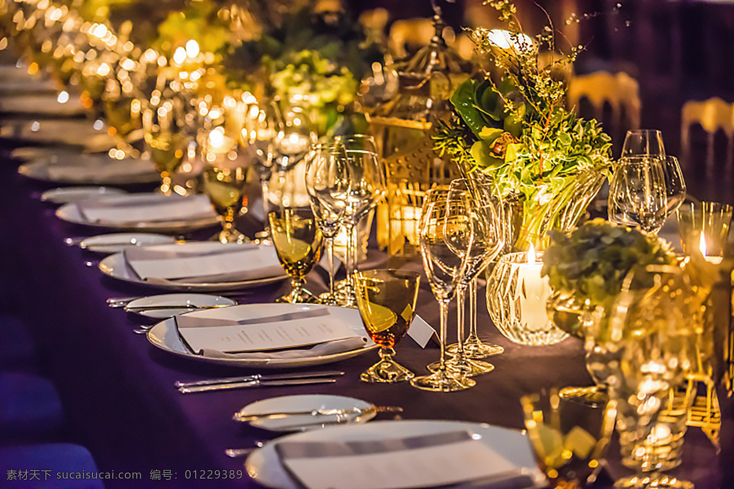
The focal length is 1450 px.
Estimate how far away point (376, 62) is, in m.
2.806
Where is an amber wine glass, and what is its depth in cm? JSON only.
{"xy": [386, 317], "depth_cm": 169.3}
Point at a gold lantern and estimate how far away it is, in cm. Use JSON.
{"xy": [416, 139], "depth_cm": 224.9}
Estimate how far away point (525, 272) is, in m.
1.719
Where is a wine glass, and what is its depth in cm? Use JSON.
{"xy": [443, 275], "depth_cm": 171.0}
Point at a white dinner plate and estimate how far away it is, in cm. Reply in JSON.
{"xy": [176, 348], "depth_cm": 177.6}
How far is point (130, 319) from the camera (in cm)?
194.3
